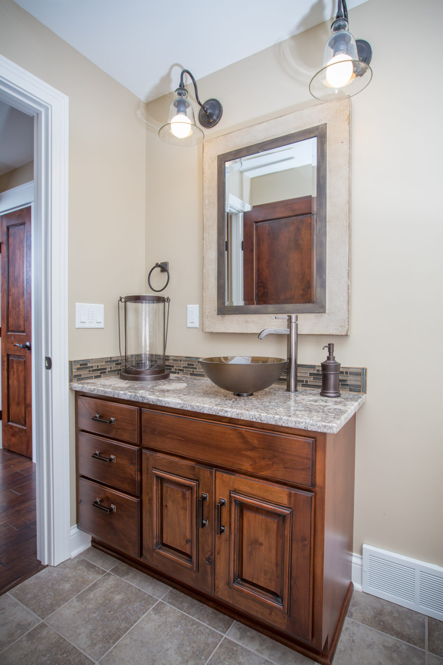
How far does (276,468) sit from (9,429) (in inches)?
109

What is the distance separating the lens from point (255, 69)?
1.66 m

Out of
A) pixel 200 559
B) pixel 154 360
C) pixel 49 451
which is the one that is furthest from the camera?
pixel 154 360

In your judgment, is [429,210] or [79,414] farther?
[79,414]

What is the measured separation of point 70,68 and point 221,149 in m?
0.83

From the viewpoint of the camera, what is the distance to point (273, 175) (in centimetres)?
158

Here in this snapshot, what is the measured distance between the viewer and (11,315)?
2.89 m

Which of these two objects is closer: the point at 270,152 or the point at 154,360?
the point at 270,152

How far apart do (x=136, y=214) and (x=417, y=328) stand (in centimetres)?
165

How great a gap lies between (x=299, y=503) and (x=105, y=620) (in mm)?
901

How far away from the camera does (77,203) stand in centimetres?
166

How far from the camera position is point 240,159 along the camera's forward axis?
65.9 inches

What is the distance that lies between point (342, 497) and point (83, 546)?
1.30m

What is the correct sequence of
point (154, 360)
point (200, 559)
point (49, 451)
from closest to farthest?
point (200, 559)
point (49, 451)
point (154, 360)

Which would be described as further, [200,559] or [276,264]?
[276,264]

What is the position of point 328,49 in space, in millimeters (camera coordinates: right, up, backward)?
(393, 1034, -1212)

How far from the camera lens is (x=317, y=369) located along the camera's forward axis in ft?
4.92

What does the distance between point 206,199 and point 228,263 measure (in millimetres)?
383

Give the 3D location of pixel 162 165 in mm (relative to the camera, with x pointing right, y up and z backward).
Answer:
(-361, 1016, -2018)

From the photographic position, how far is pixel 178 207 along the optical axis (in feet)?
6.39

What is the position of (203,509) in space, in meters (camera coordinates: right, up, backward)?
(-0.07, -0.65, -1.22)

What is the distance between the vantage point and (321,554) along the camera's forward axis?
3.27 feet

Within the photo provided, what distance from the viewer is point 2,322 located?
9.73ft
